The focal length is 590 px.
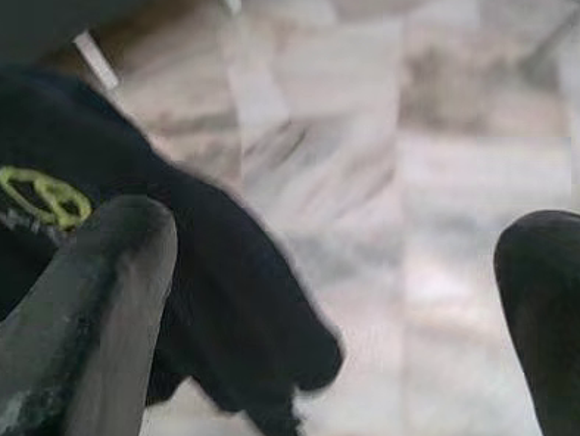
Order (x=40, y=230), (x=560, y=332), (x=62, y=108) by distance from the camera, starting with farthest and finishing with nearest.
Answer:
(x=40, y=230) → (x=62, y=108) → (x=560, y=332)

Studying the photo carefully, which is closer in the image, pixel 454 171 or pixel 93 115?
pixel 93 115

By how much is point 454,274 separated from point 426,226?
102 millimetres

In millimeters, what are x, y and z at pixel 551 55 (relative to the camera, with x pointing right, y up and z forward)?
(498, 310, 1122)

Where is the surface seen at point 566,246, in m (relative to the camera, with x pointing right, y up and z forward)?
(0.039, -0.004, 0.084)

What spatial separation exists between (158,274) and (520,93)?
3.655ft

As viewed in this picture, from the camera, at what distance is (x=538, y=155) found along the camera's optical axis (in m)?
0.995

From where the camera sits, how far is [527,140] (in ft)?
3.347

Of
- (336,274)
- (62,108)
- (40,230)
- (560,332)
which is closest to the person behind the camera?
(560,332)

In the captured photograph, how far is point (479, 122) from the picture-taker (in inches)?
42.28

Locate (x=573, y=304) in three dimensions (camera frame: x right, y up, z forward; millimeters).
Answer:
(37, -11, 77)

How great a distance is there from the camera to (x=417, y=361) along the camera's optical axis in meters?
0.850

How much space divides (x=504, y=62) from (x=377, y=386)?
684 millimetres

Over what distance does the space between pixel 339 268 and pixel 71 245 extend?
90.6 centimetres

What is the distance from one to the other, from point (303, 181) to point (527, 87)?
17.71 inches

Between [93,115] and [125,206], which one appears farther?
[93,115]

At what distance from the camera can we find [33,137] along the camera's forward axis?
0.324 meters

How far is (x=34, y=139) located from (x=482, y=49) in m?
1.051

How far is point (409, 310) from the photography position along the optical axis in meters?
0.899

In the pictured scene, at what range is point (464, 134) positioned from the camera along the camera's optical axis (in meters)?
1.068

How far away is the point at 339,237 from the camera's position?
3.326ft

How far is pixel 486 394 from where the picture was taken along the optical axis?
79.7 centimetres

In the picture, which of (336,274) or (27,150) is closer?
(27,150)
